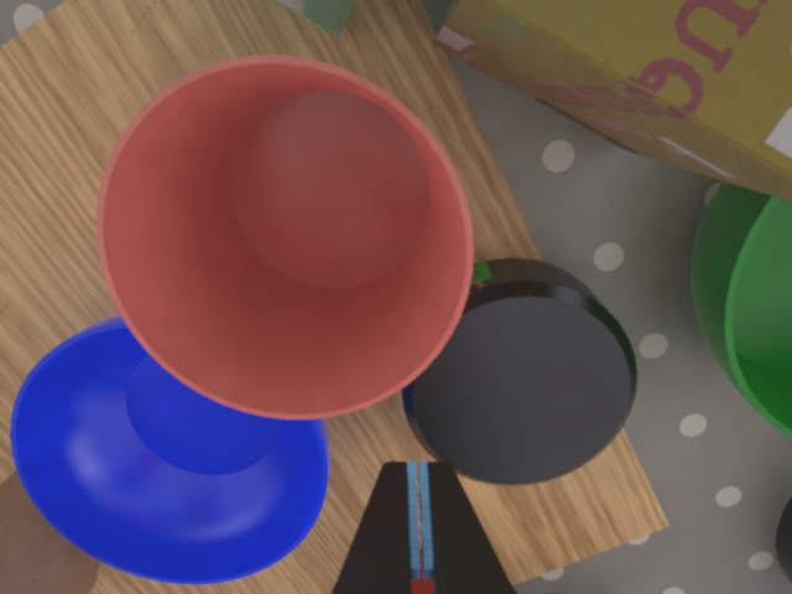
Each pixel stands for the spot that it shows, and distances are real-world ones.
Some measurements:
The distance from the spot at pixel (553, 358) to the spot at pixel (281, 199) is 4 in.
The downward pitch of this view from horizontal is 69 degrees.
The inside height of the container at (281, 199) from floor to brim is 3 in.
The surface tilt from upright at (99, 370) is 48 degrees.
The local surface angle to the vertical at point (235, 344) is 4 degrees.
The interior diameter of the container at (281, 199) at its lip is 3 in.
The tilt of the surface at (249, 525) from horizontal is 56 degrees.
